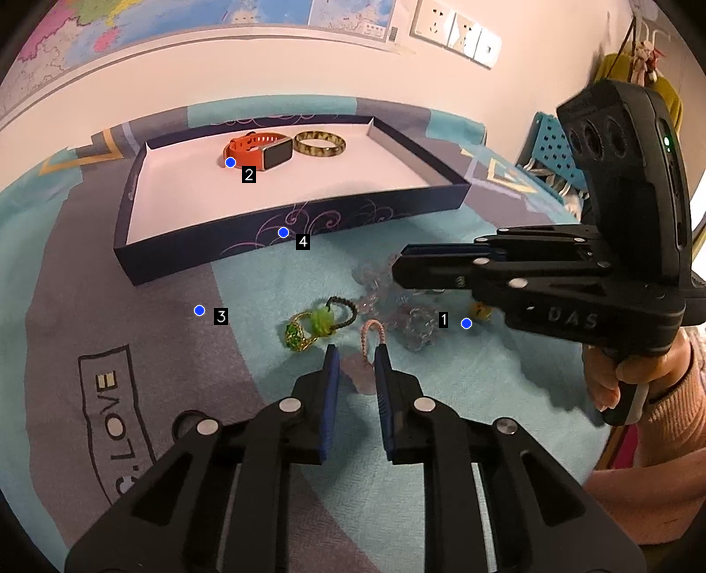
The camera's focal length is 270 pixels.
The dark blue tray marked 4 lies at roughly 17.0cm from the camera.
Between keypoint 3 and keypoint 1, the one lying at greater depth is keypoint 1.
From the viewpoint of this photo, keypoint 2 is 22.3cm away.
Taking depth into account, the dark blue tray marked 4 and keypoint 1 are 13.3cm apart.
